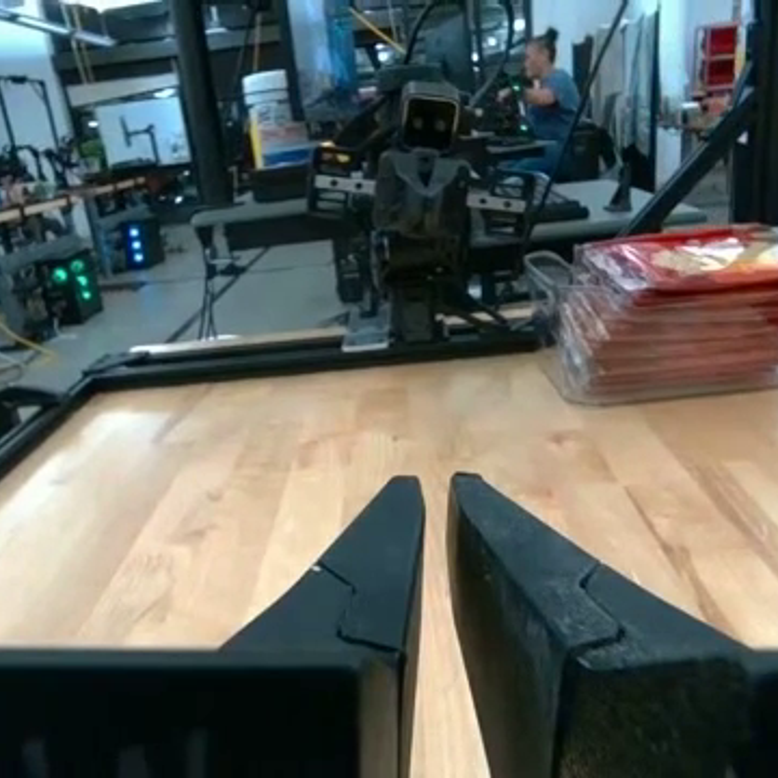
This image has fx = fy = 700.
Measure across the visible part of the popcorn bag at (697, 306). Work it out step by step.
Physical size ≈ 14.4 cm
Endpoints: (690, 232), (707, 391)
Apparent size = sqrt((707 - 690)^2 + (391 - 232)^2) = 160 px
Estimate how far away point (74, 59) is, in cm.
508.8
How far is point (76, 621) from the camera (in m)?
0.39
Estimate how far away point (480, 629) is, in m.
0.09
